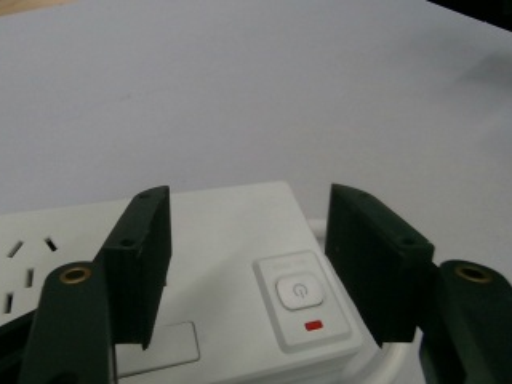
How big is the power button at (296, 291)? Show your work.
Physical size ≈ 1.7 cm
Edge pixels: (279, 295), (320, 287)
Size in the image = √((320 − 279)² + (295 − 287)²) = 42 px
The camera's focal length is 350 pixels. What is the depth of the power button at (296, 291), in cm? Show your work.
Distance from the camera = focal length × physical size ÷ size in the image = 350 × 1.7 ÷ 42 = 14.2 cm
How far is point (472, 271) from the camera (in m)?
0.068
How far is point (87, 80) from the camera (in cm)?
26.5
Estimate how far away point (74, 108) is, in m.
0.243
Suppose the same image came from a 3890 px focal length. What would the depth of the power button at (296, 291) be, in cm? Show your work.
Distance from the camera = focal length × physical size ÷ size in the image = 3890 × 1.7 ÷ 42 = 157.5 cm
